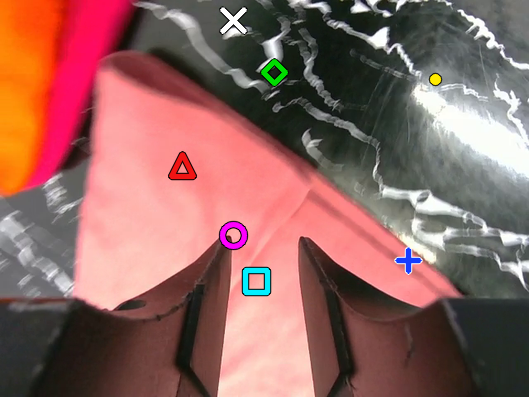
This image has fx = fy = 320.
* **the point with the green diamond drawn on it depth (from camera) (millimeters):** 161
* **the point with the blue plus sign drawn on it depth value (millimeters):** 188
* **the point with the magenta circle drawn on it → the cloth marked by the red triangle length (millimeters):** 56
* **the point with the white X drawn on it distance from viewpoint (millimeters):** 155
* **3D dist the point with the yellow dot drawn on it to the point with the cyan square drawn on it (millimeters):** 165
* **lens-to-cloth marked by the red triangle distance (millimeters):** 197
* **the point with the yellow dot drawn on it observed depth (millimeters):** 142
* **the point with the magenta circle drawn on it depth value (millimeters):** 216
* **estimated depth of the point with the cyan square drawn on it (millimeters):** 233
